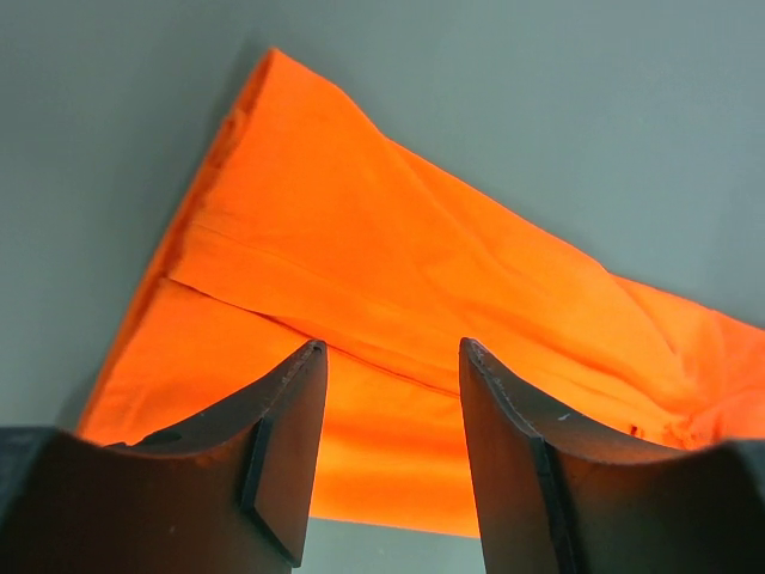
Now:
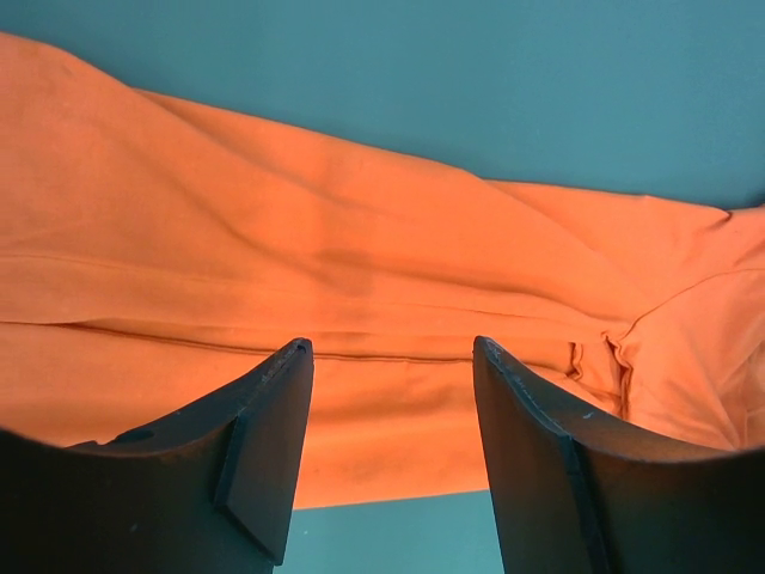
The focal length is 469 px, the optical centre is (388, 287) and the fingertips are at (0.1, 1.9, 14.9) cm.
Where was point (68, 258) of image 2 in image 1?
[289, 260]
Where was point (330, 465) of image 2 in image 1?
[424, 492]
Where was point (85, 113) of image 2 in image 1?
[340, 143]
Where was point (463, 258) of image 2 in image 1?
[577, 334]
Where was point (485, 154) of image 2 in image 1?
[611, 250]
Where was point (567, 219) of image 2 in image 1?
[657, 317]
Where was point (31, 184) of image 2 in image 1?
[283, 191]
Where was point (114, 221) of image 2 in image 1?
[332, 237]
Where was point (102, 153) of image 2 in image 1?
[341, 179]
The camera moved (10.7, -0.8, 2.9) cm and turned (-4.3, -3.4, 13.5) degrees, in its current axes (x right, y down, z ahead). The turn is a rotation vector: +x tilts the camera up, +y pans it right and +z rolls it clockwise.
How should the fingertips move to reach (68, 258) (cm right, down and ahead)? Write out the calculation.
In image 1: (289, 260)
Lens distortion: small
With the camera's turn undone = (289, 260) rotated by (4.3, 3.4, -13.5) degrees = (309, 246)
Shift in x = 309 - 68 = 241 px
Pixels from centre = 309 - 388 = -79 px
Depth = (focal length * move right - pixels from centre * move ahead) / shift = (469 * 10.7 - (-79) * 2.9) / 241 = (5018.3 - (-229.1)) / 241 = 5247.4 / 241 = 21.8 cm
Right of the camera ~ -15.1 cm
Down from the camera ~ -1.4 cm
Offset = (right, down, depth) - fingertips = (-15.1, -1.4, 21.8) - (0.1, 1.9, 14.9) = (-15.2, -3.3, 6.9) cm
Between the fingers? no
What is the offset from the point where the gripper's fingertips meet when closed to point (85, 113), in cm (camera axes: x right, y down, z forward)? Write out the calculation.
In image 1: (340, 143)
Lens distortion: small
With the camera's turn undone = (340, 143) rotated by (4.3, 3.4, -13.5) degrees = (330, 117)
Shift in x = 330 - 85 = 245 px
Pixels from centre = 330 - 388 = -58 px
Depth = (focal length * move right - pixels from centre * move ahead) / shift = (469 * 10.7 - (-58) * 2.9) / 245 = (5018.3 - (-168.2)) / 245 = 5186.5 / 245 = 21.2 cm
Right of the camera ~ -13.9 cm
Down from the camera ~ -8.0 cm
Offset = (right, down, depth) - fingertips = (-13.9, -8.0, 21.2) - (0.1, 1.9, 14.9) = (-14.0, -9.9, 6.3) cm
Between the fingers? no
